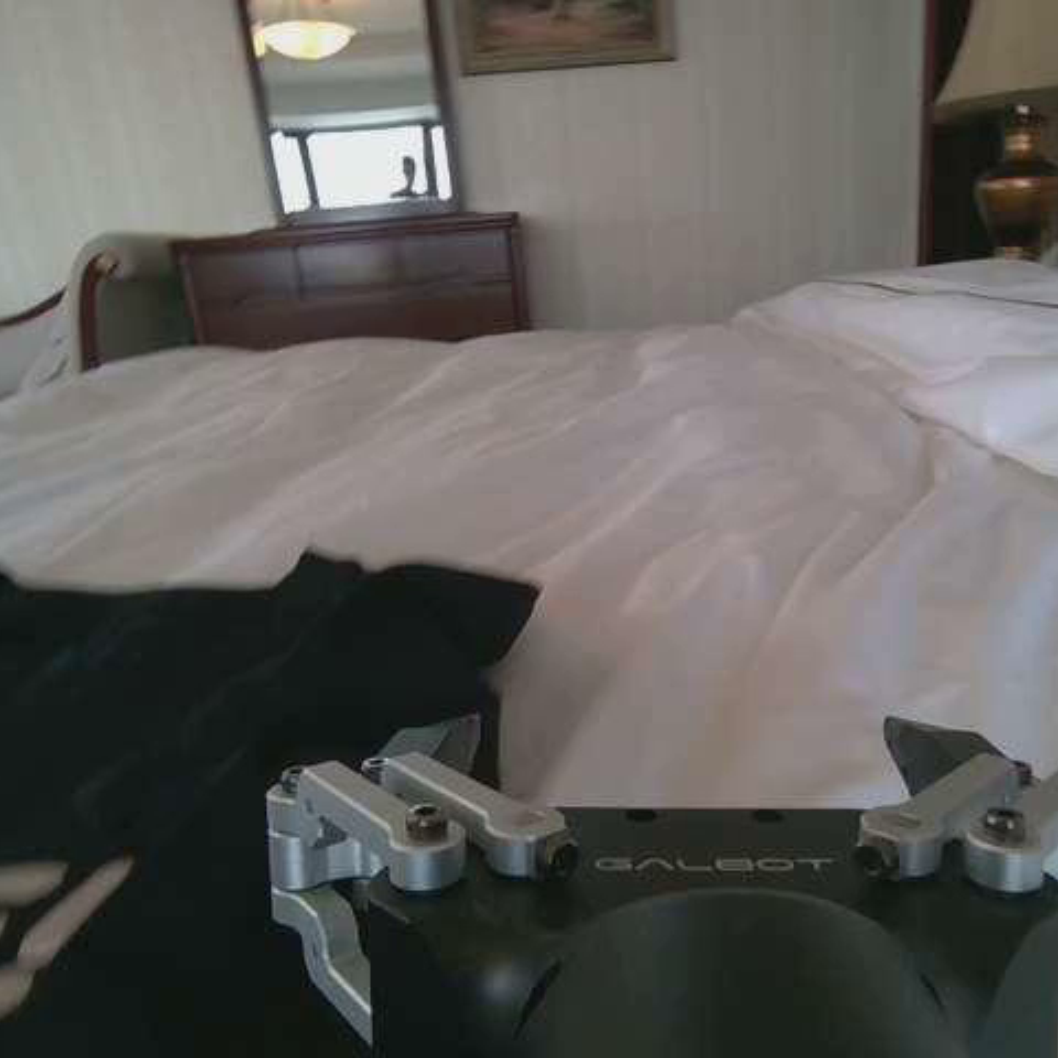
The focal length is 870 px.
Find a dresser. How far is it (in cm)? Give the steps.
Location: (424, 276)
Edges: (185, 298), (524, 271)
Apparent span = √((524 - 185)² + (298 - 271)²) = 340 px
Real span ≈ 114.5 cm
Depth = focal length · real span / apparent span = 870 · 114.5 / 340 = 293.0 cm
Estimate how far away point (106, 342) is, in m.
2.721
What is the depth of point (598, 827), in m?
0.136
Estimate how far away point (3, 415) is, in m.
1.027
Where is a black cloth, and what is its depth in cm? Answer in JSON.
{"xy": [126, 726], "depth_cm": 32.4}
